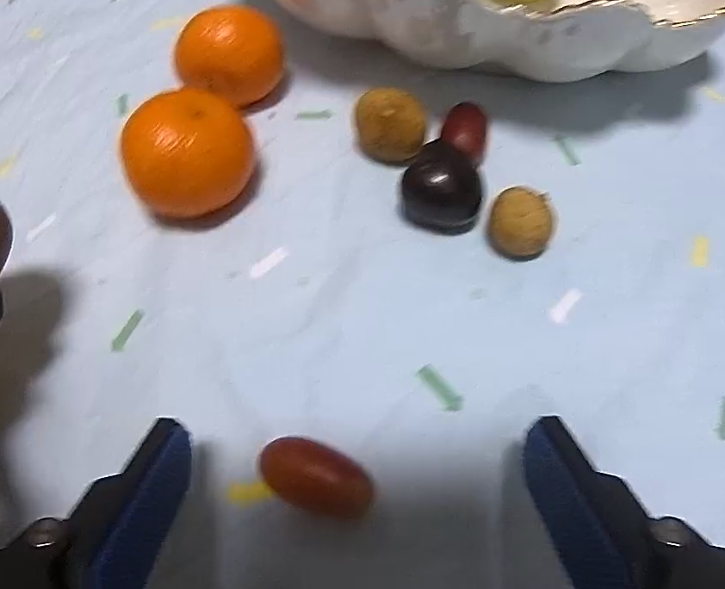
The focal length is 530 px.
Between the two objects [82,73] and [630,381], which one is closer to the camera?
[630,381]

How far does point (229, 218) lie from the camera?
0.581ft

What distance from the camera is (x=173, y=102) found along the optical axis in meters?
0.16

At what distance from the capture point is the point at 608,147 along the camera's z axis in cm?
19.3

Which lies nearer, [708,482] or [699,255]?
[708,482]

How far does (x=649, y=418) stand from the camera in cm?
13.7

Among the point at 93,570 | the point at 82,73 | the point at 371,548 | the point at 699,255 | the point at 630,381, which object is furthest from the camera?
the point at 82,73

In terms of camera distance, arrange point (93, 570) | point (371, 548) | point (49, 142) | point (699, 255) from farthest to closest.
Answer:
point (49, 142) > point (699, 255) > point (371, 548) > point (93, 570)

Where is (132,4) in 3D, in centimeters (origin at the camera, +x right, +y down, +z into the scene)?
(-13.5, -16.9, 25.6)

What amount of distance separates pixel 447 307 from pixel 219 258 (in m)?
0.07

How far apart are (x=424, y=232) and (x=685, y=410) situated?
0.335ft

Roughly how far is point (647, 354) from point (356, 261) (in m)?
0.10

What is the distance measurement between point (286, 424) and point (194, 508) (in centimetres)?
3.4

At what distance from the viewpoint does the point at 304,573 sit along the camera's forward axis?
0.12 metres

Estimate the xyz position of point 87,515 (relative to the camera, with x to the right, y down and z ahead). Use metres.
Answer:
(-0.047, 0.038, 0.076)

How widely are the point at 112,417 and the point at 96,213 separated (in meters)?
0.08

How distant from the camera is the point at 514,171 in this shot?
0.612 ft

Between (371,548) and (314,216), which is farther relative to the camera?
(314,216)

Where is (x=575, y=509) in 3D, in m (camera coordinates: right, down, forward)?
(0.038, 0.038, 0.083)

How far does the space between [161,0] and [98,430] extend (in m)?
0.24

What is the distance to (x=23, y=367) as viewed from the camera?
0.481ft

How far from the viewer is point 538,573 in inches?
4.62

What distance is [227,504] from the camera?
5.05 inches
